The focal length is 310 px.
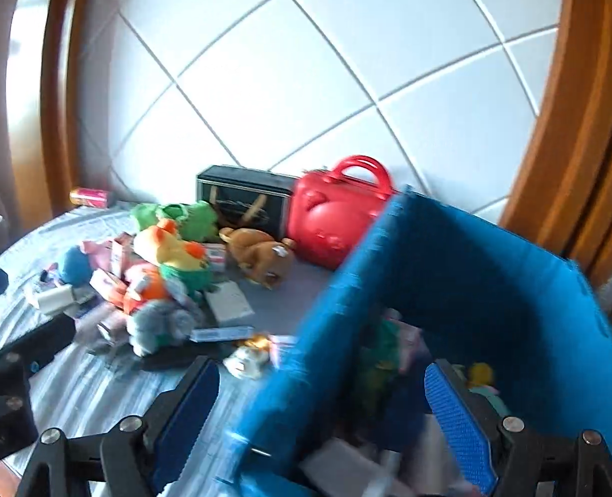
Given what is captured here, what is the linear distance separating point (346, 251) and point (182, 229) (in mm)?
395

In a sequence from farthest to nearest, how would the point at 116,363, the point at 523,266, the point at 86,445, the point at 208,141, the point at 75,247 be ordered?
the point at 208,141
the point at 75,247
the point at 523,266
the point at 116,363
the point at 86,445

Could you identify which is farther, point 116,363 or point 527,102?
point 527,102

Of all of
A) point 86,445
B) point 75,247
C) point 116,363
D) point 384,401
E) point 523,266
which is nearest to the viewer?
point 86,445

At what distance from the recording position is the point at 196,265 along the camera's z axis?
58.1 cm

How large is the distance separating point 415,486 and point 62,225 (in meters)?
1.147

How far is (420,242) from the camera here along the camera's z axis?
23.40 inches

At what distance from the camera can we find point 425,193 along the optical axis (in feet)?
2.713

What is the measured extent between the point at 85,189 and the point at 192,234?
60.2 centimetres

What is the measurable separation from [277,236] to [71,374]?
1.990 ft

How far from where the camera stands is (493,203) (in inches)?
31.15

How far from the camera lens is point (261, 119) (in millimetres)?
809

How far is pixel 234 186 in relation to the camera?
2.566 feet

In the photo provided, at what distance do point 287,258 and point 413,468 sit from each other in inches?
19.49

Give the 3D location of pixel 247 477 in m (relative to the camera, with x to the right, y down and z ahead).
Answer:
(-0.032, 0.118, 0.127)

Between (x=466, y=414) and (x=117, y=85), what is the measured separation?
1173 millimetres

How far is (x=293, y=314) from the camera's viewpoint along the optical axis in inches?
25.46

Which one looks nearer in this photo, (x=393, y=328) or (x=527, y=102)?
(x=393, y=328)

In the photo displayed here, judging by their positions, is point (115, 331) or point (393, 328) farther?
point (115, 331)

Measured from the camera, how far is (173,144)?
882mm

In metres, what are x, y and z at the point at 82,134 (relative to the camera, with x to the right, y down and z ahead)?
(-0.854, -0.463, 0.896)

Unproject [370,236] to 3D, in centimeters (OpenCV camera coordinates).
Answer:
(7.8, -1.6, 37.1)

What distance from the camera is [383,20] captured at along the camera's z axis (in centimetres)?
61.5
